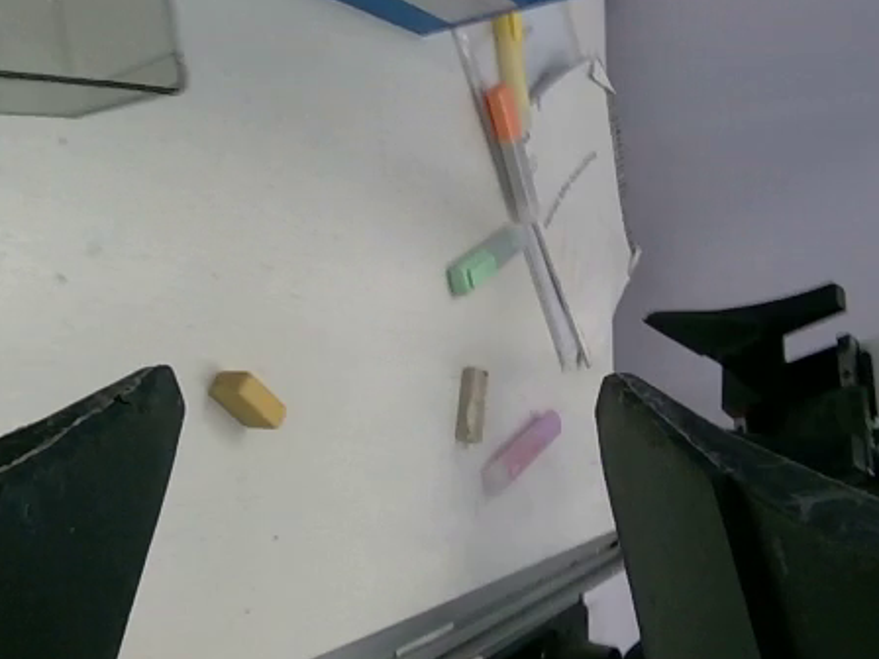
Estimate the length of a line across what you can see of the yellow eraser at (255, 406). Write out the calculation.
Actual size ~ 3.9 cm
Endpoints: (217, 372), (278, 427)
Size in the image = sqrt((278 - 217)**2 + (427 - 372)**2) = 82 px
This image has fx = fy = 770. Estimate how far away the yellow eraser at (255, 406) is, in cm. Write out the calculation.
Distance from the camera = focal length * actual size / size in the image = 770 * 3.9 / 82 = 36.6 cm
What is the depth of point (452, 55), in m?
0.579
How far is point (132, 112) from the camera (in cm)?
33.7
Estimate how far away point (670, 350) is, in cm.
88.1
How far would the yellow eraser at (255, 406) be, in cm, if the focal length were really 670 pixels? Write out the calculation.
Distance from the camera = focal length * actual size / size in the image = 670 * 3.9 / 82 = 31.9 cm
